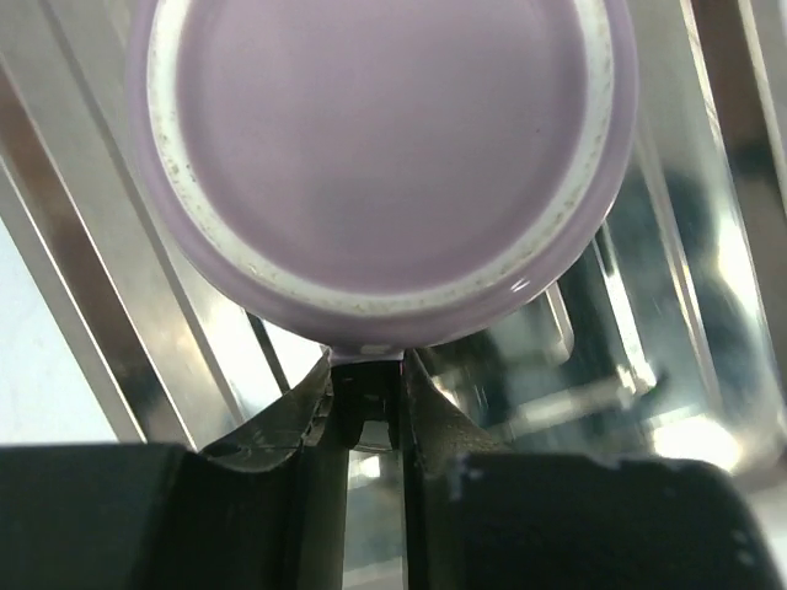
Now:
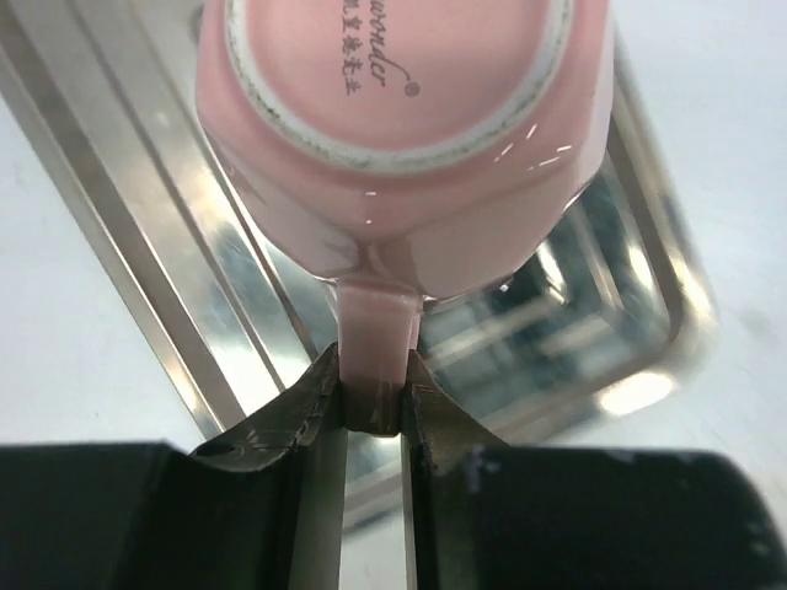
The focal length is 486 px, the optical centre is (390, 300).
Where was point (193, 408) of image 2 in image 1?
hidden
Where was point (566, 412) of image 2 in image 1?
hidden
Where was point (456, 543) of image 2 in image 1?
on the gripper
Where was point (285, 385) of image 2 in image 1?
hidden
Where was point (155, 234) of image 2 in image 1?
[108, 241]
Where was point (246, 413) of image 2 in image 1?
hidden
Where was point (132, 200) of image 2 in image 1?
[81, 196]
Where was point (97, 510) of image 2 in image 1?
on the gripper
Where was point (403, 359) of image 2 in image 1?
moved
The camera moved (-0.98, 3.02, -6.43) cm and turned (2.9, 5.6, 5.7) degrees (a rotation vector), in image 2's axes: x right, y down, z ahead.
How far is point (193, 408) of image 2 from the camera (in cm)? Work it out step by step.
Same point in image 1: hidden, so can't triangulate
Depth ≈ 24.8 cm
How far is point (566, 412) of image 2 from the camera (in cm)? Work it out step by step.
Same point in image 1: hidden, so can't triangulate
Depth ≈ 25.8 cm
